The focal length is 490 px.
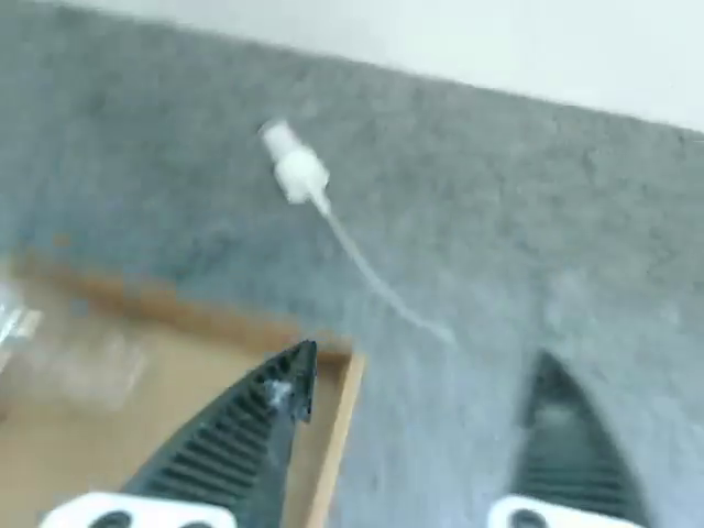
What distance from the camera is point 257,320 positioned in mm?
203

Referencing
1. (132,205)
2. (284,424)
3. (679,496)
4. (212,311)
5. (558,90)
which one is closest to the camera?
(284,424)

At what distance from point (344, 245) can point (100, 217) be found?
0.417 ft

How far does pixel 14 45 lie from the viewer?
0.948 feet

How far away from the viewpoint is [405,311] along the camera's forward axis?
9.71 inches

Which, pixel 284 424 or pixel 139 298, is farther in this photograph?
pixel 139 298

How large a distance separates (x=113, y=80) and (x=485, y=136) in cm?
21.3

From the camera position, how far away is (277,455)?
3.74 inches

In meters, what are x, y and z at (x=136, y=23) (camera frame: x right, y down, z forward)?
(-0.136, -0.144, 0.296)

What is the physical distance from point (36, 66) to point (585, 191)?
0.318 meters

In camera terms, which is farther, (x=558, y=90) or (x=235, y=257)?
(x=558, y=90)

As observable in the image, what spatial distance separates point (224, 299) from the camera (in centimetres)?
24.6

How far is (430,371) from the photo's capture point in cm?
23.8

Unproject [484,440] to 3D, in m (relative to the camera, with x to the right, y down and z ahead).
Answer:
(0.056, 0.081, 0.230)

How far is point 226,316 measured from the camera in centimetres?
20.5

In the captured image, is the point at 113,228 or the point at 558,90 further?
the point at 558,90

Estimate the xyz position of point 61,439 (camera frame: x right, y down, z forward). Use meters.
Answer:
(-0.136, 0.079, 0.223)

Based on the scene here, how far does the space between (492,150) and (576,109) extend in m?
0.058

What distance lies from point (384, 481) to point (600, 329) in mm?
128

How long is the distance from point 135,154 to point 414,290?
0.167m

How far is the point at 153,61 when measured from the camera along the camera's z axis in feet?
0.946

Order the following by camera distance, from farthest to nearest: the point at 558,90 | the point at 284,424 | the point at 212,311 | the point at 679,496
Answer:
the point at 558,90 → the point at 679,496 → the point at 212,311 → the point at 284,424

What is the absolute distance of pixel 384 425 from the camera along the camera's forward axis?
0.231 meters
